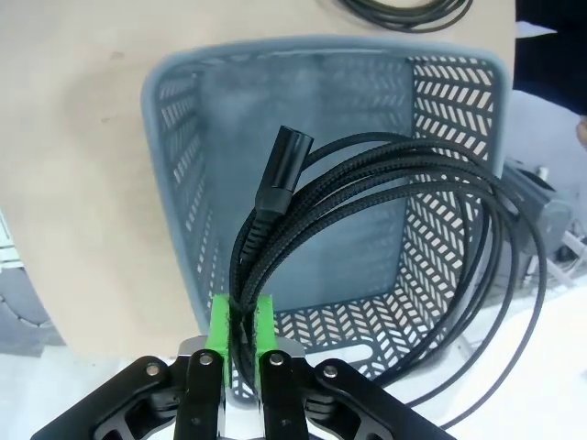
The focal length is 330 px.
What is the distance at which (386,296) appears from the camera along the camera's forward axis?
0.41 m

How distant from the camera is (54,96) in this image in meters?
0.24

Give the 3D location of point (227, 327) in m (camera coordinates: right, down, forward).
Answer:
(-0.025, 0.037, 0.121)

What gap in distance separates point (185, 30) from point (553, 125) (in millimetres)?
1777

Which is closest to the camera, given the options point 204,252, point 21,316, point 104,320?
point 204,252

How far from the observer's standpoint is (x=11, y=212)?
0.911ft

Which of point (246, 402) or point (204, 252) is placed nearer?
point (204, 252)

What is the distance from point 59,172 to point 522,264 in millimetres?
2133

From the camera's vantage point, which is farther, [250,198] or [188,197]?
[250,198]

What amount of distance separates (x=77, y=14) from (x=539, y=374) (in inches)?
37.74

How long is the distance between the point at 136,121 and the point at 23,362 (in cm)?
196.9

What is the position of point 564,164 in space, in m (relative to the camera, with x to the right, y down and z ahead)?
(1.503, -0.356, 1.393)

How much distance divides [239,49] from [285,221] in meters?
0.09

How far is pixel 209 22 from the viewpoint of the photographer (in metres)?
0.24

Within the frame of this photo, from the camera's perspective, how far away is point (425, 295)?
33.4cm

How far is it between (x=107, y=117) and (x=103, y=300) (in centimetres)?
21.8

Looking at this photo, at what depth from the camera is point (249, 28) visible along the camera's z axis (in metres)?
0.24

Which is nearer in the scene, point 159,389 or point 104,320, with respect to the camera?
point 159,389

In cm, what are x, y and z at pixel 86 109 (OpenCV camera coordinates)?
(-18.9, -10.9, 25.0)

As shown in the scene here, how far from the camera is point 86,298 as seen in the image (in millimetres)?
348

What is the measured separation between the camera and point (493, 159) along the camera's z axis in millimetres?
203

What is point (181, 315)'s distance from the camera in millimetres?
381

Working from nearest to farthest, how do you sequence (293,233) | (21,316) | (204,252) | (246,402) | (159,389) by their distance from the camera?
(159,389), (293,233), (204,252), (246,402), (21,316)
